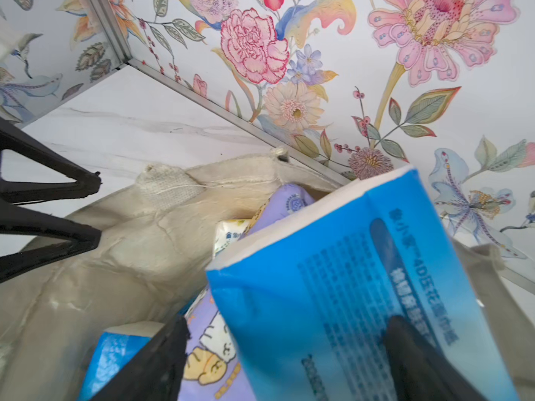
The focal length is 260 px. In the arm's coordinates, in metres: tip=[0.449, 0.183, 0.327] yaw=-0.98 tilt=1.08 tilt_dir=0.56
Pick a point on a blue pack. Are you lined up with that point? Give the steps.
Blue pack: pixel (324, 285)
Spot straight below the gripper: (287, 332)
Error right in the picture: about 0.011 m
Error up in the picture: about 0.012 m
Picture right, in the arm's axes = (cos(yaw), sin(yaw)) = (cos(-0.98), sin(-0.98)) = (0.557, -0.830)
Picture up, in the arm's axes = (-sin(yaw), cos(yaw)) = (0.830, 0.557)
Move = error right * picture right + error up * picture up = 0.011 * (0.557, -0.830) + 0.012 * (0.830, 0.557) = (0.016, -0.002) m
Target = tip + move = (0.449, 0.183) + (0.016, -0.002) = (0.465, 0.181) m
Length of the move = sqrt(0.016^2 + (-0.002)^2) = 0.016 m
Lined up (within 0.02 m)? 0.016 < 0.02, so yes
